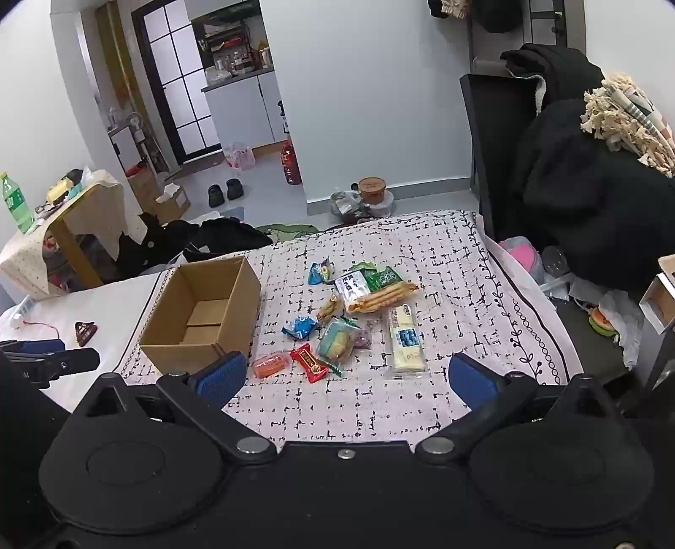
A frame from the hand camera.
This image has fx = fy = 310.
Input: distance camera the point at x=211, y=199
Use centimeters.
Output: about 197.0 centimeters
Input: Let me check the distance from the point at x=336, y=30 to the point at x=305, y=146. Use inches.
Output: about 24.2 inches
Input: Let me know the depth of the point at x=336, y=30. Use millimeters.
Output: about 1082 millimeters
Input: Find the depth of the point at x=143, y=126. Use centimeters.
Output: about 243.4 centimeters
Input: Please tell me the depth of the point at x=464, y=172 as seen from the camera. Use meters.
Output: about 1.588 meters
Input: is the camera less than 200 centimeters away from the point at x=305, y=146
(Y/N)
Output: Y
